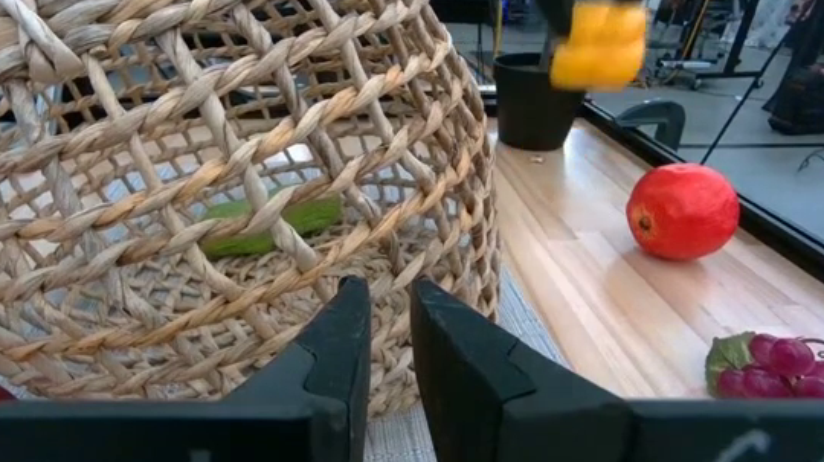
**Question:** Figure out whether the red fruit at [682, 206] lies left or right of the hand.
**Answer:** right

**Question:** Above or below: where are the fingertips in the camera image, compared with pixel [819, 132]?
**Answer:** below

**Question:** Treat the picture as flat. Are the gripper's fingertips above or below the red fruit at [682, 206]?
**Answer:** below

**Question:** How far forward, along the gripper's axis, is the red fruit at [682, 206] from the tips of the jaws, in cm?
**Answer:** about 24.9 centimetres

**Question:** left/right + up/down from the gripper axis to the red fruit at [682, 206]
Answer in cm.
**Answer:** right 23.8 centimetres and down 7.1 centimetres

